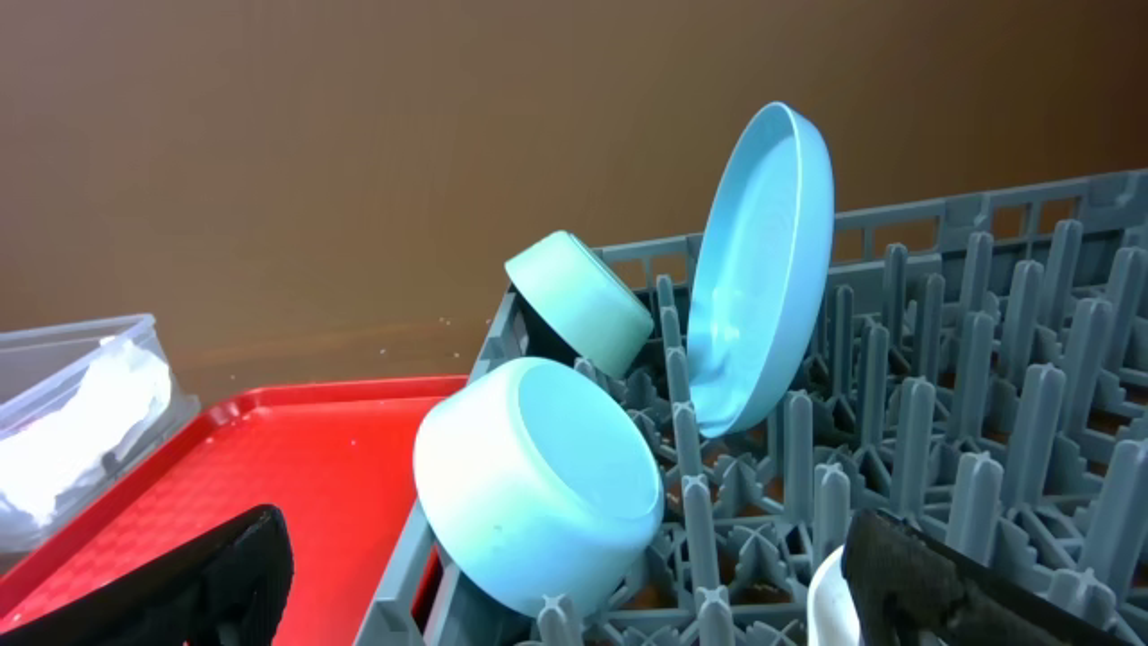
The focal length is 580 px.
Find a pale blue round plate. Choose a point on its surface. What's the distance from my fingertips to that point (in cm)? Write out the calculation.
Where the fingertips would meet: at (567, 535), depth ≈ 9.5 cm
Pale blue round plate: at (766, 243), depth ≈ 36.0 cm
Ahead = object depth − fingertip depth = 36.0 − 9.5 = 26.5 cm
Right of the fingertips ≈ 12.3 cm
Down from the fingertips ≈ -8.3 cm
Total distance = √(ahead² + right² + down²) = √(26.5² + 12.3² + (-8.3)²) = 30.4 cm
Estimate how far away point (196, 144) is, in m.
0.603
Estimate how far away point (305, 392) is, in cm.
53.3
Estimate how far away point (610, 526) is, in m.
0.225
